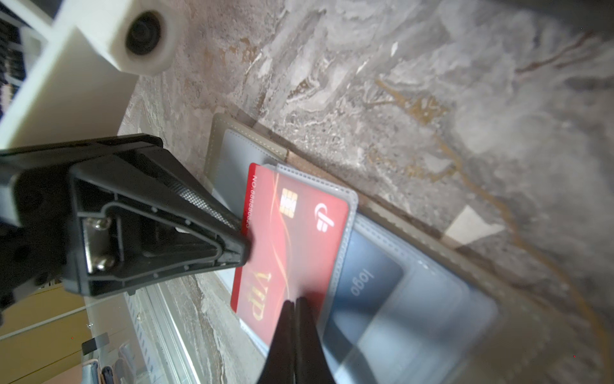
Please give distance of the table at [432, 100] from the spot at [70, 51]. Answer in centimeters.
Approx. 13.3 cm.
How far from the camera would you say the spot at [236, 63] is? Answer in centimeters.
Approx. 12.9 cm.
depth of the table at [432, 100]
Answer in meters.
Approx. 0.069 m.
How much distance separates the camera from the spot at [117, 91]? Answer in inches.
Approx. 4.4 in.
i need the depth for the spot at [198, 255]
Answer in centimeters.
Approx. 11.3 cm.
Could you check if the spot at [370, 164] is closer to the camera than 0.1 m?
Yep.
